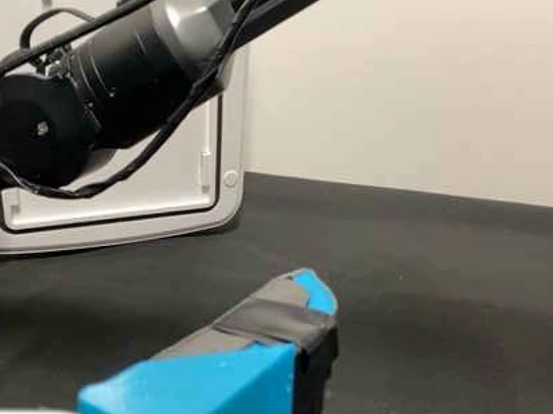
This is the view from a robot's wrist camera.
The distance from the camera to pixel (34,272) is 517 millimetres.
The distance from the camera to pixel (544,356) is 459 millimetres.
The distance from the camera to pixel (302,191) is 777 millimetres.
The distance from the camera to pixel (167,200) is 601 millimetres.
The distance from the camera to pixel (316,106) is 781 millimetres.
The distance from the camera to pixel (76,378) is 385 millimetres.
